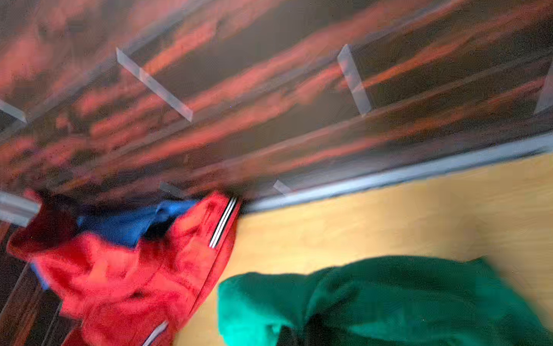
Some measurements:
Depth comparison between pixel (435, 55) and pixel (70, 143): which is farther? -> pixel (70, 143)
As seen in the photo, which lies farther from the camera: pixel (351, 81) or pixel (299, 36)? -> pixel (351, 81)
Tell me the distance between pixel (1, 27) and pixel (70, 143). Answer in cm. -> 20.4
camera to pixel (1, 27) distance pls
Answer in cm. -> 28.9
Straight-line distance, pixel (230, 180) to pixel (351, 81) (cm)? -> 30.6
